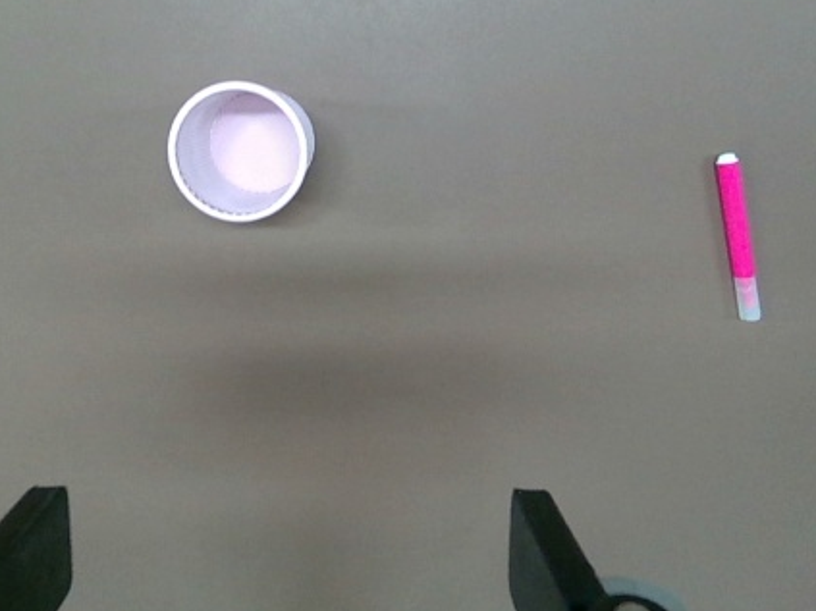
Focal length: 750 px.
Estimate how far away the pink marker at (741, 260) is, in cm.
59.6
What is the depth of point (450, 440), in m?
0.61
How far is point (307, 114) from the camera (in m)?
0.57
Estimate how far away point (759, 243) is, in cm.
57.1
